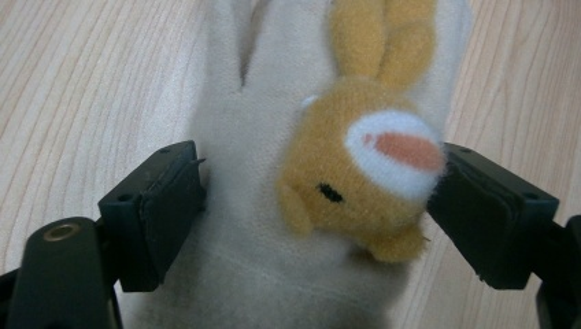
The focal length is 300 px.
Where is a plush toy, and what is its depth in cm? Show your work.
Location: (363, 162)
Edges: (310, 104), (437, 138)
Apparent span = sqrt((437 - 310)^2 + (138 - 104)^2) = 131 px
True span: about 3.0 cm
Depth = focal length * true span / apparent span = 300 * 3.0 / 131 = 6.9 cm
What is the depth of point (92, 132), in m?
0.118
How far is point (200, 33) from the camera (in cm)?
12.8
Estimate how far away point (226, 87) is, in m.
0.088
